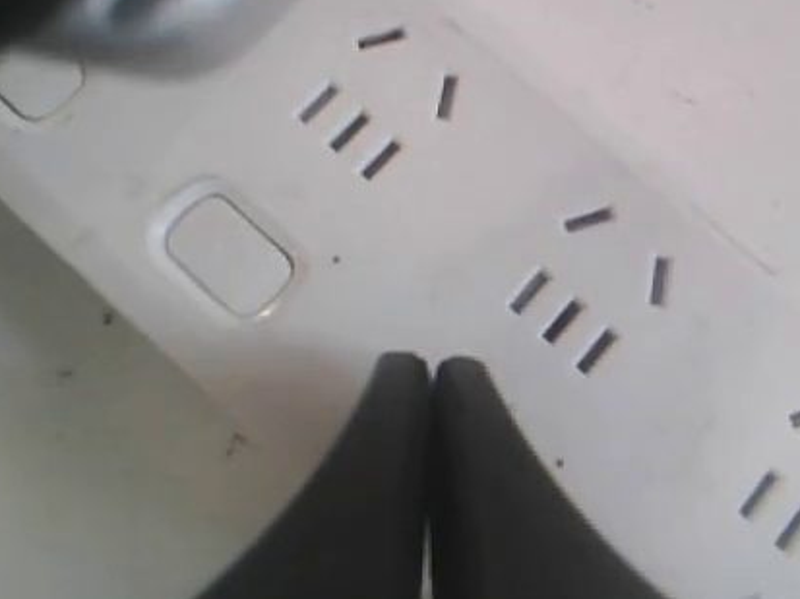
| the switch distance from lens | 14 cm |
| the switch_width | 1 cm |
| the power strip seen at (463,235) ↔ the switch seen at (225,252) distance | 4 cm |
